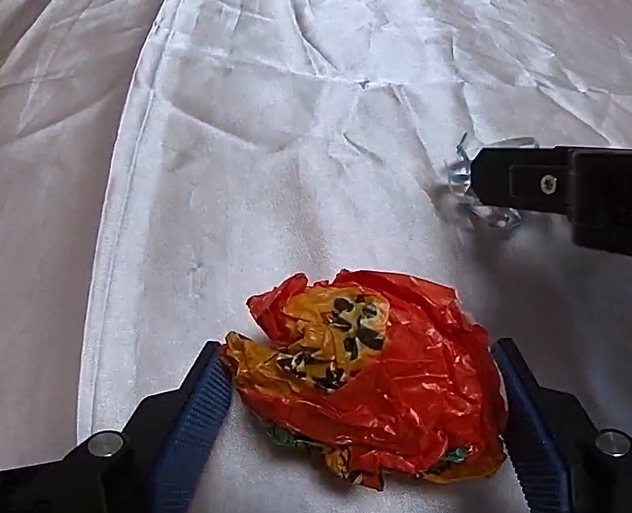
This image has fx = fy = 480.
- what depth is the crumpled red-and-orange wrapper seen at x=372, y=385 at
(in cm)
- 9.8 cm, roughly.
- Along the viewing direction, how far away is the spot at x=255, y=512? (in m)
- The spot at x=255, y=512 sits about 0.111 m away.
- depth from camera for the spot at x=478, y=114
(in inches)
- Roughly 7.7 in.
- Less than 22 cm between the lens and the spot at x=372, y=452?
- Yes.
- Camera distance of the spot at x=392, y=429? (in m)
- Close to 0.096 m.
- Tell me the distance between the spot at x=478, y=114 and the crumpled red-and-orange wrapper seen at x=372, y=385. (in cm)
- My estimate is 14.4 cm.
